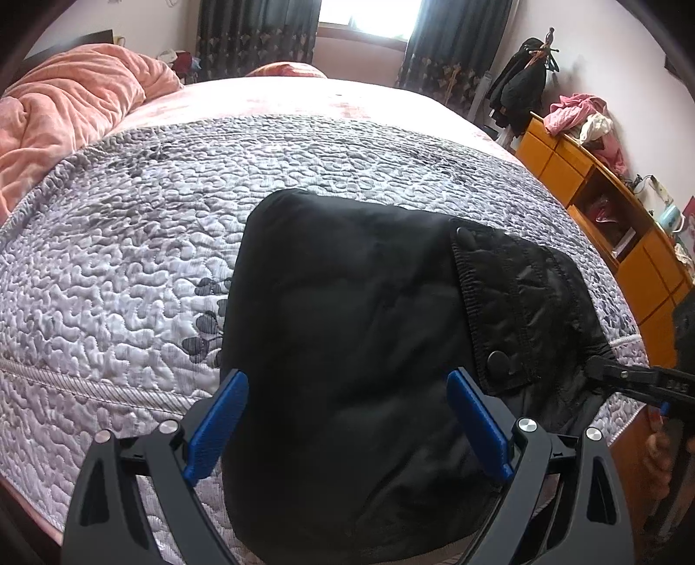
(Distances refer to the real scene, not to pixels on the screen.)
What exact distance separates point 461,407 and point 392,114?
2.836ft

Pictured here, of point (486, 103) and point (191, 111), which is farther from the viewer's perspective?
point (486, 103)

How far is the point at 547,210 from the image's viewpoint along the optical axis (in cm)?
50.8

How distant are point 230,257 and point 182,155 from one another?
29.4 cm

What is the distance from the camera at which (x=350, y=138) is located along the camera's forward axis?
1.557 feet

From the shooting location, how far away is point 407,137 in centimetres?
55.6

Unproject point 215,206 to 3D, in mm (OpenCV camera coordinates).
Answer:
(-162, -109, 290)

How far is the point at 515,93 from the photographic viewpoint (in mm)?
1510

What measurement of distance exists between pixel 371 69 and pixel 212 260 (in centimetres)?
316.5

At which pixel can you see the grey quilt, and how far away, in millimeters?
[130,261], 227 millimeters

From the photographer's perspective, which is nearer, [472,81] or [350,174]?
[350,174]

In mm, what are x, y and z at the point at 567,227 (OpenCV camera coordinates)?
(557, -170, 490)

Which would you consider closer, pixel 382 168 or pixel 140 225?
pixel 140 225

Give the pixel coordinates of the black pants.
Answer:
(348, 326)

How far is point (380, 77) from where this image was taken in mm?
2272

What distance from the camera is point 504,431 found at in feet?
0.228

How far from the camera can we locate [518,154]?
1.782 meters

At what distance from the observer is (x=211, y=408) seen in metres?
0.083

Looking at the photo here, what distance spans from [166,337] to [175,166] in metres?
0.318
